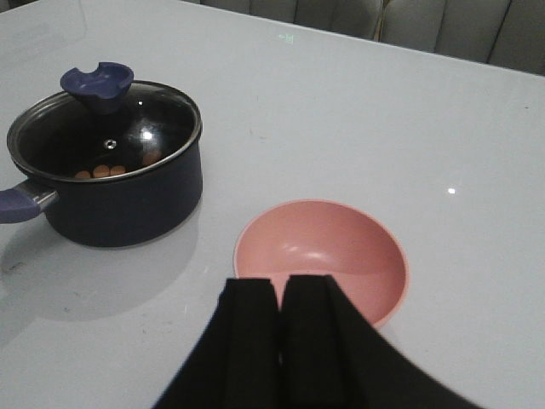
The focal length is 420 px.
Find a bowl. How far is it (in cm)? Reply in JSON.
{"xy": [307, 236], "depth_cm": 39.2}
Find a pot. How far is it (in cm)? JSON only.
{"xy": [105, 149], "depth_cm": 47.7}
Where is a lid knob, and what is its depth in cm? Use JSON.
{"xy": [100, 89], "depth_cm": 36.2}
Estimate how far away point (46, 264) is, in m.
0.385
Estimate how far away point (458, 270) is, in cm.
39.8
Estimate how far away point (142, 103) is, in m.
0.468
